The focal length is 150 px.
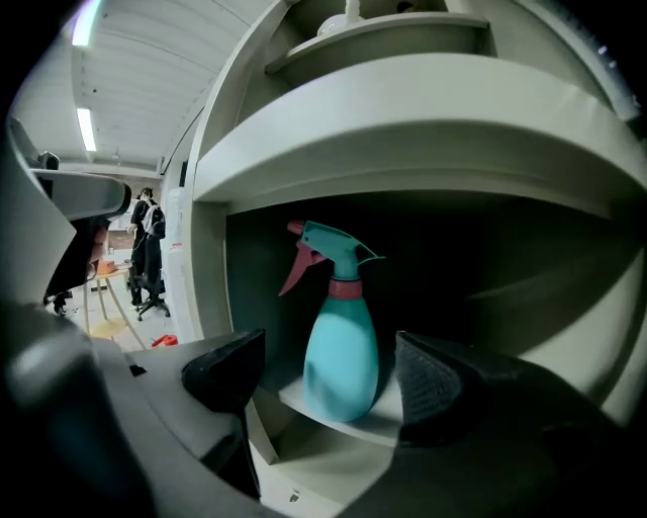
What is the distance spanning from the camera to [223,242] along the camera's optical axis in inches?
4.04

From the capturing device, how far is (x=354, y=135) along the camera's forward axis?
0.033 m

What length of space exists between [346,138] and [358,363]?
0.146m

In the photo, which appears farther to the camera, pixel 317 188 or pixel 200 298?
pixel 200 298

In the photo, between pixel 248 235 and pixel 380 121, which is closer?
pixel 380 121

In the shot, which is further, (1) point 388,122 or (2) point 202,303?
(2) point 202,303

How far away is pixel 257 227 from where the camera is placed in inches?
5.08

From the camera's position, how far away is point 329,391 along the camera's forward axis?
0.364ft

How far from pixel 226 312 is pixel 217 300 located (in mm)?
13

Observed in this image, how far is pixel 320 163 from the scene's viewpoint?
0.049m

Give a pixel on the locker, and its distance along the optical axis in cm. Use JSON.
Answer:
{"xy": [207, 272], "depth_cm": 9.5}

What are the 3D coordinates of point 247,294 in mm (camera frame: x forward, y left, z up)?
(128, 73, -34)

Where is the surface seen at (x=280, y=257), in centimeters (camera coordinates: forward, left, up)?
(15.6, 4.9, 0.0)

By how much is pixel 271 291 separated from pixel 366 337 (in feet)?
0.336

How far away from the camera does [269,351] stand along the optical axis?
162 millimetres

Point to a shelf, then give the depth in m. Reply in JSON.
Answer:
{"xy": [296, 396], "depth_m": 0.148}

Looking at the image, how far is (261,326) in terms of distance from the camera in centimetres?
14.5

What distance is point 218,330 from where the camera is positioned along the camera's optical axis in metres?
0.102

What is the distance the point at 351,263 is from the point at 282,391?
0.185 m
